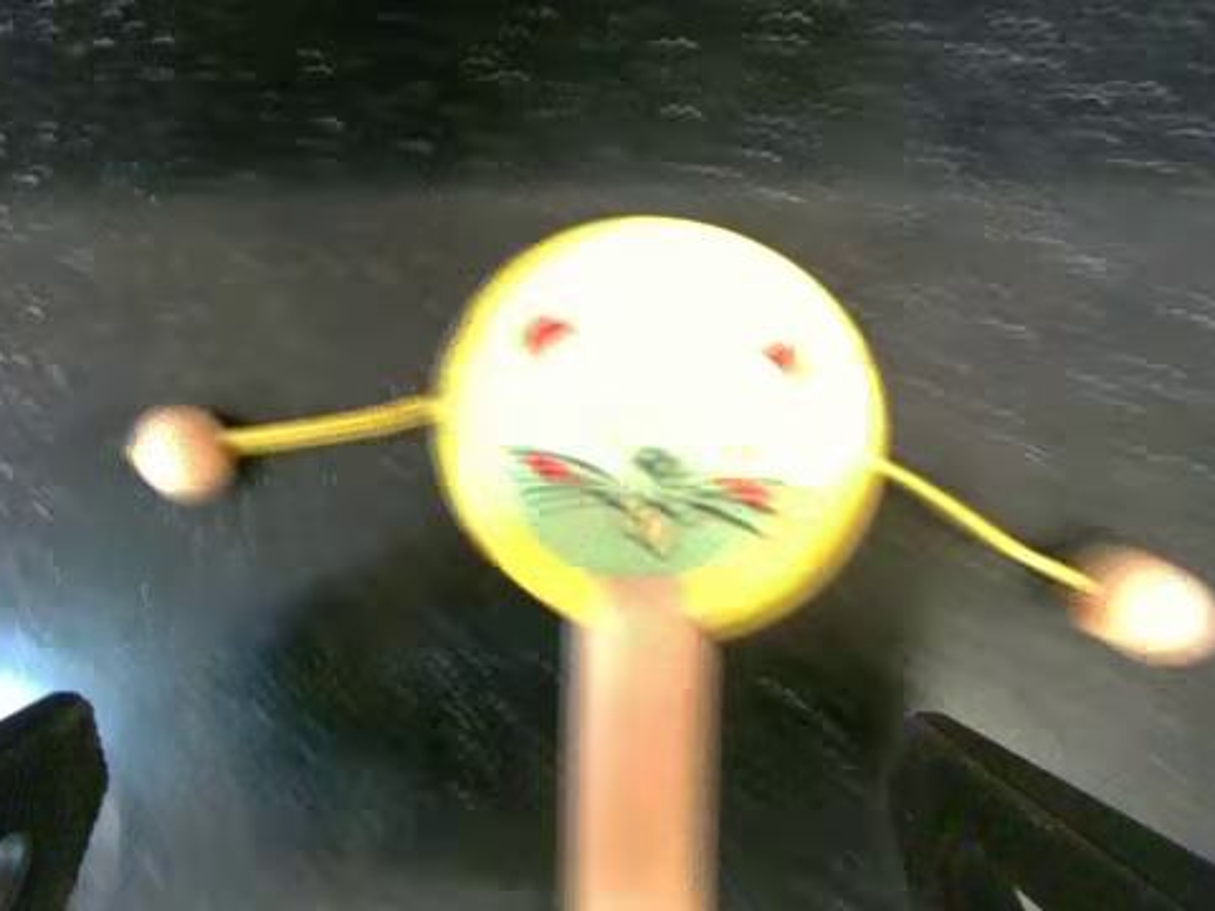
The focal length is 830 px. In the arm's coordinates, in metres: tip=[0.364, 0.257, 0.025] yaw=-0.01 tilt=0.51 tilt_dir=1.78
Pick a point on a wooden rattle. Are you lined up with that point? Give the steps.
Wooden rattle: pixel (626, 522)
Going straight down, the gripper lands at: (513, 677)
Offset right in the picture ≈ 0.015 m
Offset up in the picture ≈ 0.023 m
Picture right, in the arm's axes = (cos(yaw), sin(yaw)) = (cos(-0.01), sin(-0.01)) = (1.000, -0.010)
Picture up, in the arm's axes = (-sin(yaw), cos(yaw)) = (0.010, 1.000)
Move = offset right × picture right + offset up × picture up = 0.015 × (1.000, -0.010) + 0.023 × (0.010, 1.000) = (0.015, 0.023) m
Target = tip + move = (0.364, 0.257) + (0.015, 0.023) = (0.379, 0.280) m
Length of the move = √(0.015² + 0.023²) = 0.027 m
Lined up (within 0.02 m)? 0.027 ≥ 0.02, so no
